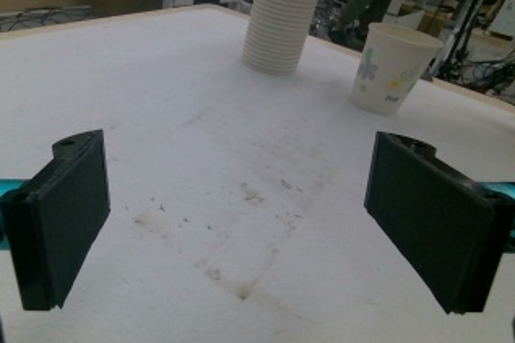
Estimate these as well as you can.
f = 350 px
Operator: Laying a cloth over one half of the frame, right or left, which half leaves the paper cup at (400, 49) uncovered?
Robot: left
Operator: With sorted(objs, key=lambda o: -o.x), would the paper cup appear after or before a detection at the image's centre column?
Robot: before
